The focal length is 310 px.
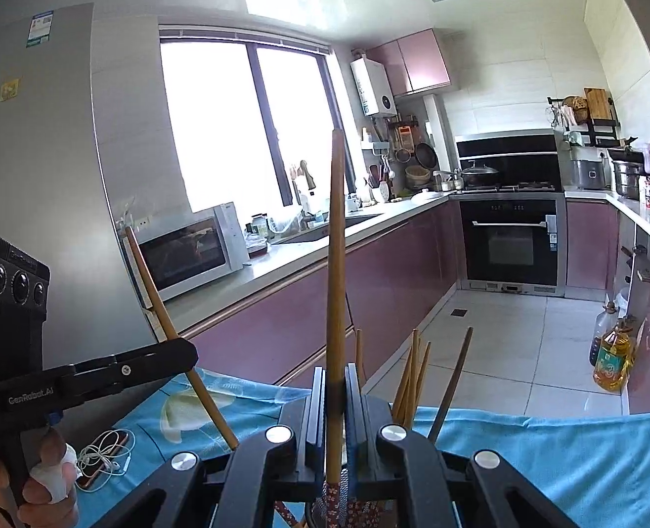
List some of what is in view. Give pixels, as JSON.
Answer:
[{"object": "blue floral cloth", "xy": [576, 463]}]

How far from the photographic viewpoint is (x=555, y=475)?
18.9 cm

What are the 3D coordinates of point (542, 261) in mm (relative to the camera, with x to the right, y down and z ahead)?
(1582, -67, 1801)

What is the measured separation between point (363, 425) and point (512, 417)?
1.107 feet

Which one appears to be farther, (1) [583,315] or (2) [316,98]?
(2) [316,98]

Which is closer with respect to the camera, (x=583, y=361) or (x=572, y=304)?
(x=583, y=361)

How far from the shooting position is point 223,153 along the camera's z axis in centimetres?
157.7

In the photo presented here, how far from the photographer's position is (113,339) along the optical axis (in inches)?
20.55

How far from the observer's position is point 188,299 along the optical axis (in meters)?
0.887

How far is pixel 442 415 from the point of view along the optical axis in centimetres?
18.2

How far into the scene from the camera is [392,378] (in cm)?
150.3

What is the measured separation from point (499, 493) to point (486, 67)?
117.56 inches

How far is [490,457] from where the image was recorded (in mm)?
57

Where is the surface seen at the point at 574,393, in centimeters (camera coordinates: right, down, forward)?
(117.1, 56.1, 96.1)

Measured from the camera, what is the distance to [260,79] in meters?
1.737

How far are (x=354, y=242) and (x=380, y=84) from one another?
5.909 feet

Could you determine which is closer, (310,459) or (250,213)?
(310,459)

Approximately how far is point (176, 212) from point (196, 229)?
429 mm
